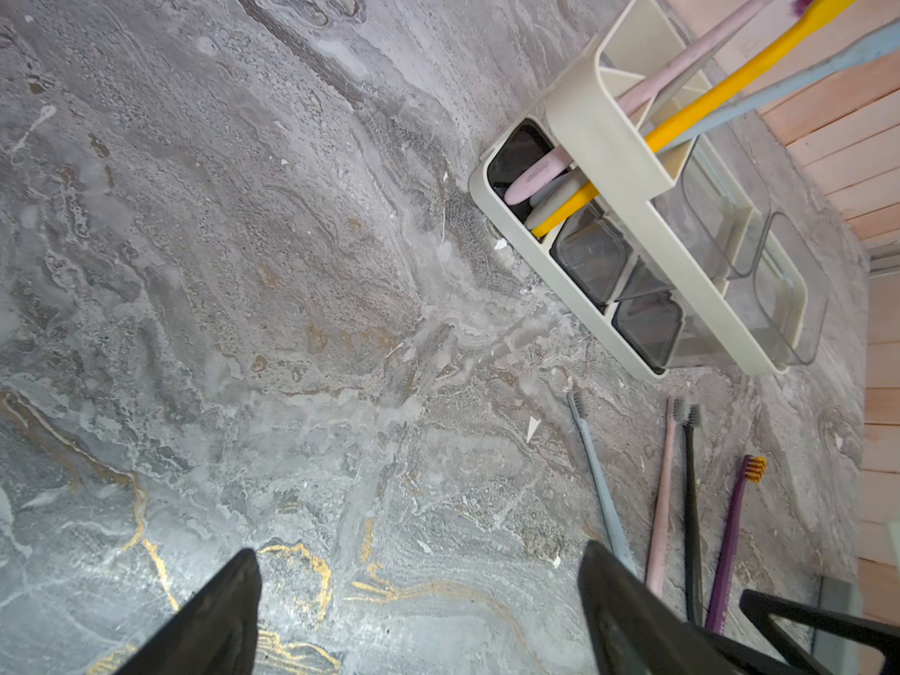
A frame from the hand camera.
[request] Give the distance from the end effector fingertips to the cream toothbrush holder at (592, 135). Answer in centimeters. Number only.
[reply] 19.6
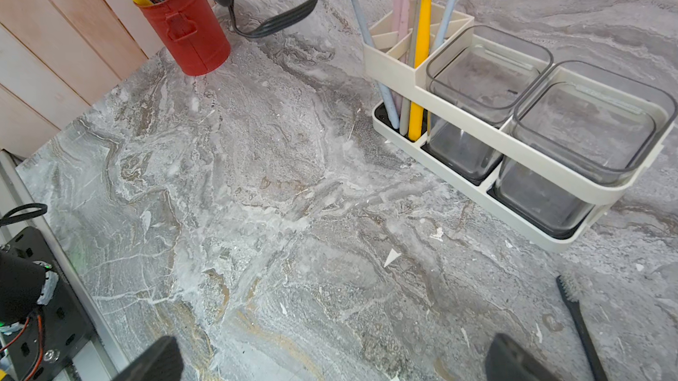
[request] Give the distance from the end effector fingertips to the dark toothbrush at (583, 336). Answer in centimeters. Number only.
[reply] 24.7
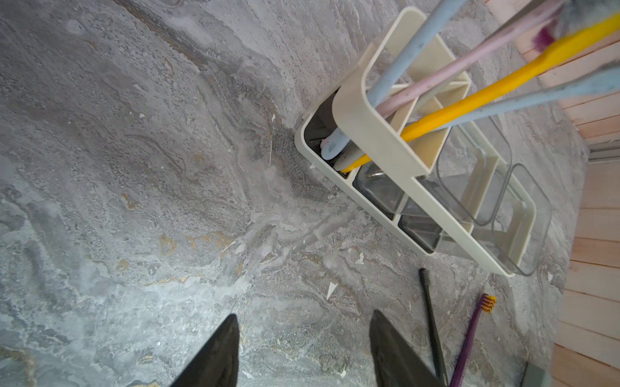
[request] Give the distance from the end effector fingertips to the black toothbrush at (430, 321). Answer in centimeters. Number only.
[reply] 28.4
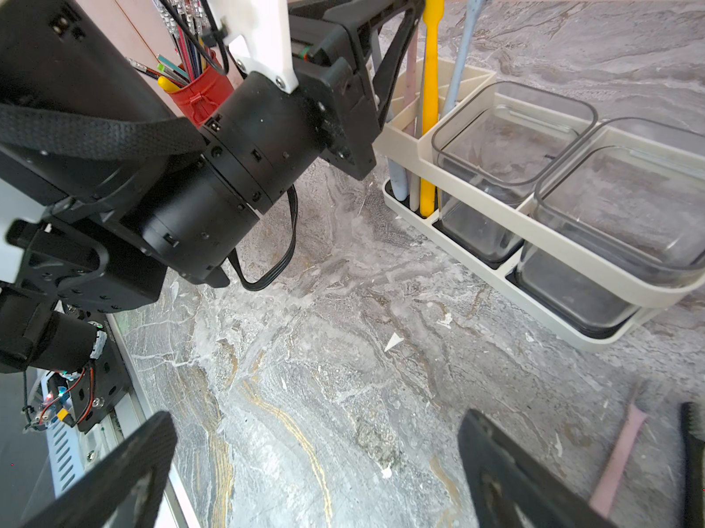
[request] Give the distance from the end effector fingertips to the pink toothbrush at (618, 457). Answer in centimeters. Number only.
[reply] 22.3
